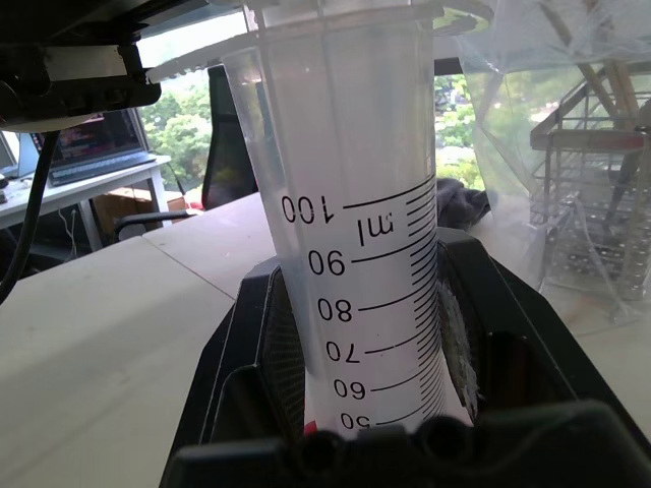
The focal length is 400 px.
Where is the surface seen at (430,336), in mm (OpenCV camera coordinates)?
(24, 20, 87)

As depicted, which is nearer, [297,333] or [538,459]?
[538,459]

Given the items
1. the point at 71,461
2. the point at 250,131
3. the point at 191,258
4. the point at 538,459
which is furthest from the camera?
the point at 191,258

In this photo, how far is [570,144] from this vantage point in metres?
0.245

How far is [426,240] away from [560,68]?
24.2 cm

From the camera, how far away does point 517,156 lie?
26.8 centimetres

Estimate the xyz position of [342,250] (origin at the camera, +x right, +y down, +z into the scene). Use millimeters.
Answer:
(4, 1, 72)

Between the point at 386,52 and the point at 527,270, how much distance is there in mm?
270

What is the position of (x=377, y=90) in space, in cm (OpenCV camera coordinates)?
(0.9, -2.4, 6.5)

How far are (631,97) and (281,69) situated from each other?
26.0 cm

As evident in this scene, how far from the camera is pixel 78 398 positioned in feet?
0.913

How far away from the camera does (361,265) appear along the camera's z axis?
0.240 feet

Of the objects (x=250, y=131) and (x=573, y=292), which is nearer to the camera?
(x=250, y=131)

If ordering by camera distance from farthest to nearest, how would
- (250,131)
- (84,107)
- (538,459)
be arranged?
1. (84,107)
2. (250,131)
3. (538,459)

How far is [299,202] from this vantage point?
70 millimetres

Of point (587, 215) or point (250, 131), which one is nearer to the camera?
point (250, 131)

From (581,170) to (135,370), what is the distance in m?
0.335

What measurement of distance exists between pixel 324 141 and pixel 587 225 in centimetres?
26.2

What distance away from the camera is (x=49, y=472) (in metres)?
0.227

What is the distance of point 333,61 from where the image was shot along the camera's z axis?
6.2cm

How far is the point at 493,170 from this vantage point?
28.2 cm

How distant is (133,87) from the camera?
10.7cm
